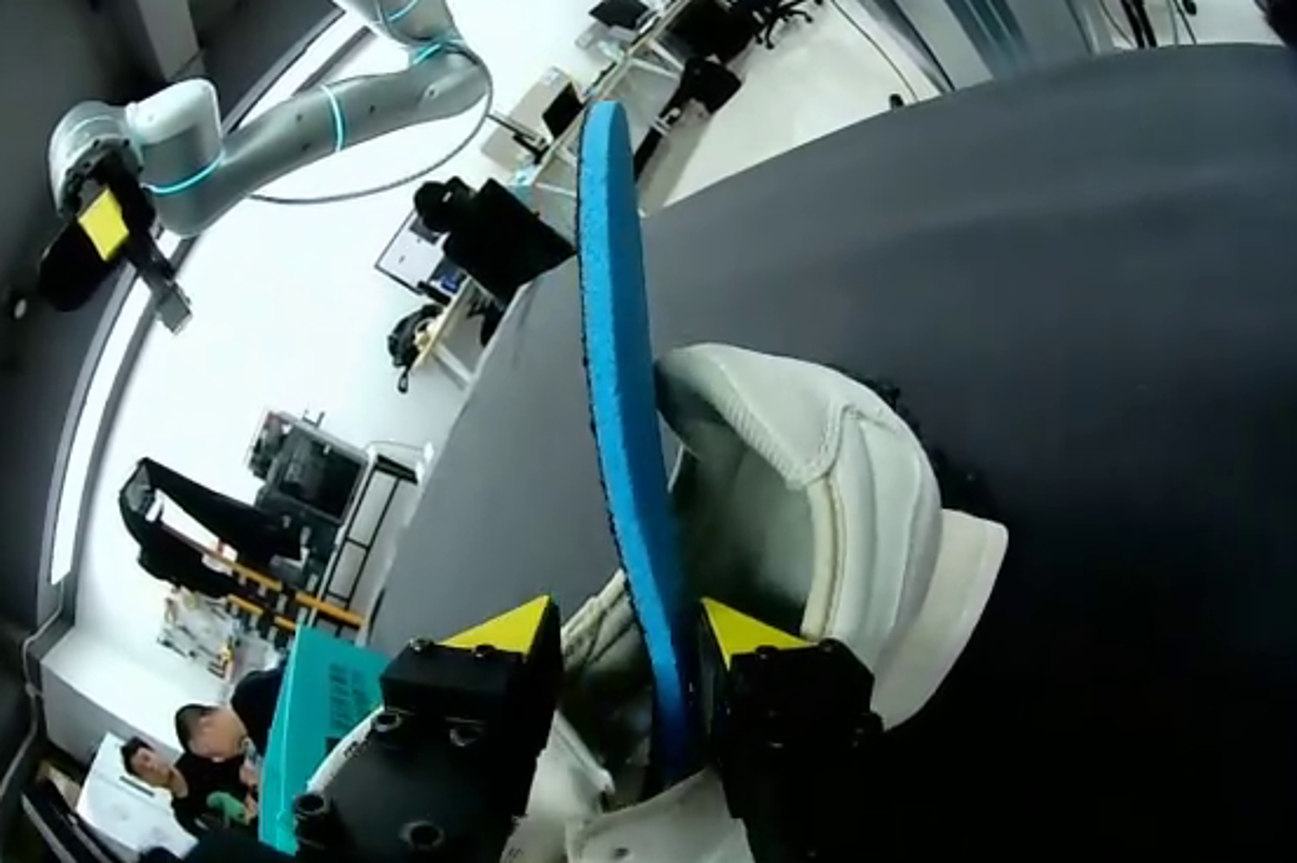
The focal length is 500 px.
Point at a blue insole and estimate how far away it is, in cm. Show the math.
Location: (627, 404)
Edge pixels: (597, 449), (660, 441)
Span in pixels = √((660 − 597)² + (449 − 441)²) = 64 px
Physical span ≈ 1.3 cm
Distance from the camera = focal length × physical span / span in pixels = 500 × 1.3 / 64 = 10.2 cm
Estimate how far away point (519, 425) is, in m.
0.562
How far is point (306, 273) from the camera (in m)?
2.419
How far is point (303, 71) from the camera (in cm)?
200.5
